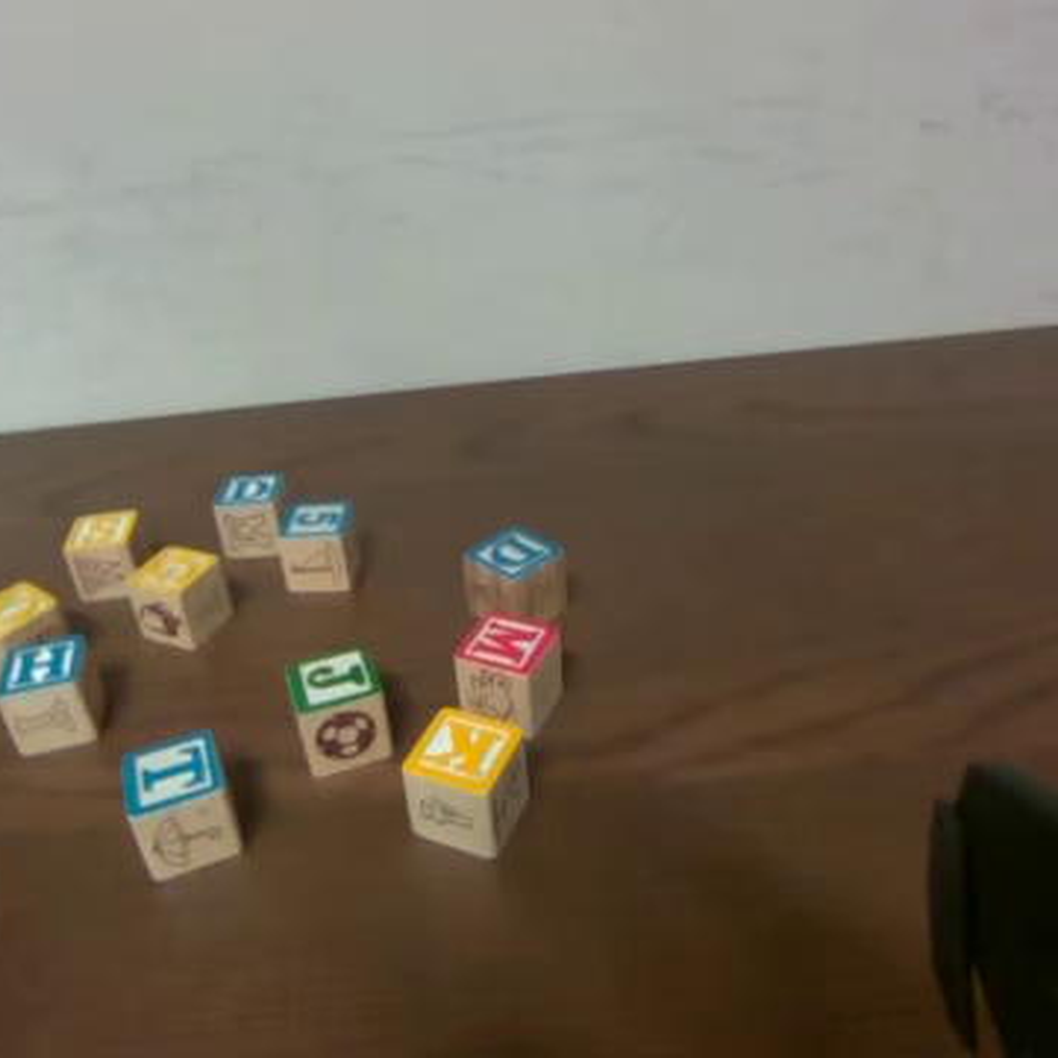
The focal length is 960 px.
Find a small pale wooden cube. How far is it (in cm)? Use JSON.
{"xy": [177, 586], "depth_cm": 39.6}
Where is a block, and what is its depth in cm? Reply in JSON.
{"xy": [465, 765], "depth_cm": 29.3}
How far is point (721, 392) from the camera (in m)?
0.570
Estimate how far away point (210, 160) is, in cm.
55.2
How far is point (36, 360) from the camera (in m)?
0.613
